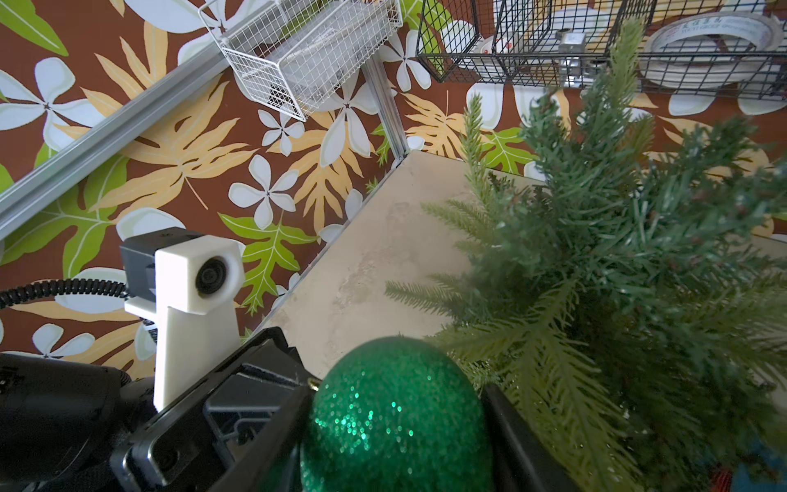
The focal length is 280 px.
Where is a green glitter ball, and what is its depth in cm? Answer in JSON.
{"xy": [397, 427], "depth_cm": 6.8}
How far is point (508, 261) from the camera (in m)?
0.144
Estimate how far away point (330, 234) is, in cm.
76.2
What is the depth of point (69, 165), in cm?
35.6
